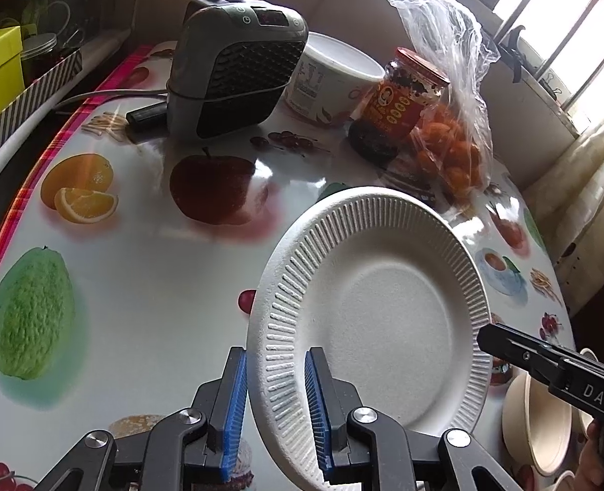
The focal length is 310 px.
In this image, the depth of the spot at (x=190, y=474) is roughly 2 in.
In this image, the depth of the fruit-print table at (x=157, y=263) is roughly 8 in.
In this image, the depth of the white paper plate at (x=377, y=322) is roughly 6 in.
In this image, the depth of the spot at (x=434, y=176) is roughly 15 in.
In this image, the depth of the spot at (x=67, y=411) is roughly 5 in.
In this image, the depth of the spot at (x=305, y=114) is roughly 14 in.
